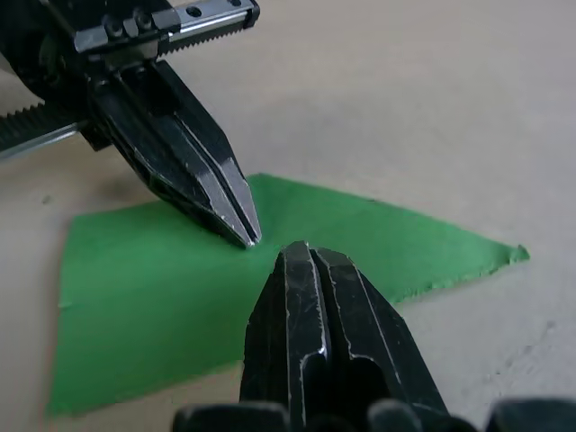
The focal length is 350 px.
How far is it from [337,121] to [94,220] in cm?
11.4

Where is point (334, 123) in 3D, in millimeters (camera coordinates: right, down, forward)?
(22, -43, 168)

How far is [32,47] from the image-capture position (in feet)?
0.403

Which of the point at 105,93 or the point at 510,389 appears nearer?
the point at 510,389

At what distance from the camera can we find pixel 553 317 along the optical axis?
10.8 cm

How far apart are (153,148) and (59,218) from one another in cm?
5.3

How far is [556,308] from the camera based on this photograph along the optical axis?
0.109 metres

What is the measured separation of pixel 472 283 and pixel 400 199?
40 millimetres

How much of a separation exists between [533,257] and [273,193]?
96mm

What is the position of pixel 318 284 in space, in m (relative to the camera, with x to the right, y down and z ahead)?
(0.006, 0.015, 0.073)

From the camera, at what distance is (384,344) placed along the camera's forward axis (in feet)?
0.202

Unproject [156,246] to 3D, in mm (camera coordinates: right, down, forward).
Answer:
(-48, 12, 127)

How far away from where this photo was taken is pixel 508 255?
120 mm

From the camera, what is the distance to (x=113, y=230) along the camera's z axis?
0.435 ft

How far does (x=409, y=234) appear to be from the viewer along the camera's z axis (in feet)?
0.412

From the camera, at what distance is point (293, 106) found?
6.89 inches

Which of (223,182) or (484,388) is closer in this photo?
(484,388)

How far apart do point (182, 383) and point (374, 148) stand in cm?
11.8

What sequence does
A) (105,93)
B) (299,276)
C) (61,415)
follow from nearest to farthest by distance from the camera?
(299,276), (61,415), (105,93)

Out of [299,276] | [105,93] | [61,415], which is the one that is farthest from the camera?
[105,93]

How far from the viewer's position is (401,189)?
0.463ft

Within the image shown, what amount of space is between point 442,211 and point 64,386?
0.446 feet
